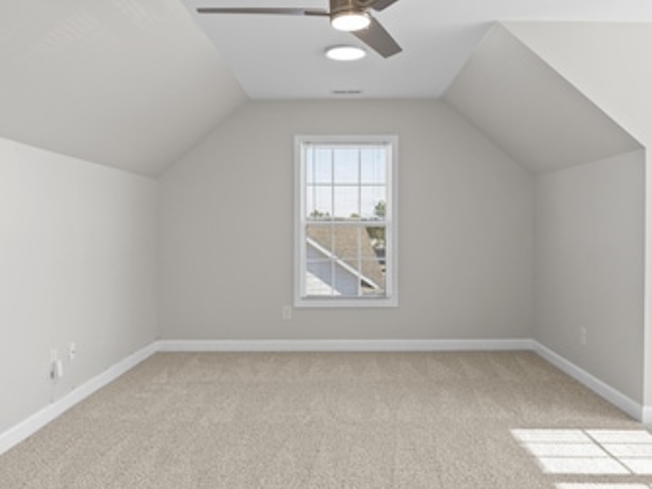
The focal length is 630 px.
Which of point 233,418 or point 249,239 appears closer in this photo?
point 233,418

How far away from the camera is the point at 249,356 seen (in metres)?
5.94

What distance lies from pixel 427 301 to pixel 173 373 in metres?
2.45

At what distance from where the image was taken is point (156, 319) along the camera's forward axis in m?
6.16

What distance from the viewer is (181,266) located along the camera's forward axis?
619cm

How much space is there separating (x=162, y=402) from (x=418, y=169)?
3214mm

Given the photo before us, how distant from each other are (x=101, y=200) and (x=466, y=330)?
3.51 metres

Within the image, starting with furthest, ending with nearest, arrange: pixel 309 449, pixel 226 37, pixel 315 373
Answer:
pixel 315 373 → pixel 226 37 → pixel 309 449

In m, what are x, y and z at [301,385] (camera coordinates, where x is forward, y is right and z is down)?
(4.82, -0.18, 1.07)

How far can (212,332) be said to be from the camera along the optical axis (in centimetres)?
618

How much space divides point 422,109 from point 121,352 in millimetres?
3507

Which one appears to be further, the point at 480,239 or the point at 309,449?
the point at 480,239

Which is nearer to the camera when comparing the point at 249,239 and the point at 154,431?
the point at 154,431

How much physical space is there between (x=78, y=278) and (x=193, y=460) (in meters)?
1.78

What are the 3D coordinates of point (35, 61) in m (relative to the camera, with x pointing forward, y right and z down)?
(3.05, -1.36, -0.86)

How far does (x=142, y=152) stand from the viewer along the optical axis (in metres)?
5.27

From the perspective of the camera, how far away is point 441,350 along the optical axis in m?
6.10

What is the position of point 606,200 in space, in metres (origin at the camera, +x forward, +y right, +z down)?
(4.37, 1.97, -0.31)

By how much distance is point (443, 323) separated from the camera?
6.13 m

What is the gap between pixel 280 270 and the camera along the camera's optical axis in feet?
20.2

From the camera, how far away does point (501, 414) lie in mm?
4034

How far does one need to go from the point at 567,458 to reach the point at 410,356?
8.83 feet

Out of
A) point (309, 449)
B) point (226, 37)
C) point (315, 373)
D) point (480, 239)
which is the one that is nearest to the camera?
point (309, 449)
